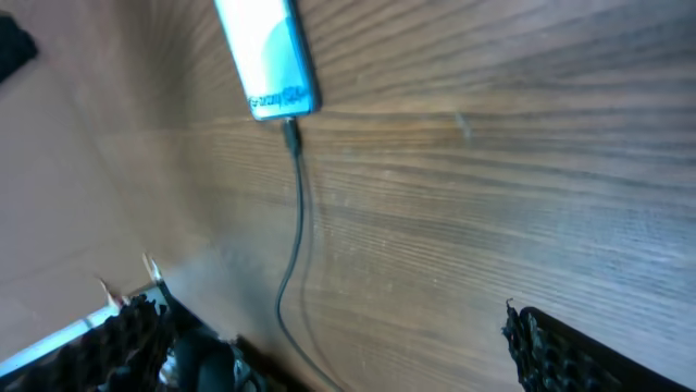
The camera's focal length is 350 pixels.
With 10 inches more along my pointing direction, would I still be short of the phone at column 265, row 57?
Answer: no
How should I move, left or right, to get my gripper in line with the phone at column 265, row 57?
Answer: left
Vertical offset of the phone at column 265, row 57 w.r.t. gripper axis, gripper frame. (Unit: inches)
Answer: 2.2 up
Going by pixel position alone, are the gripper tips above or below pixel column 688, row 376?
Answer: above
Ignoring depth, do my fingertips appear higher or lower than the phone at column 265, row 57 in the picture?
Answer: lower
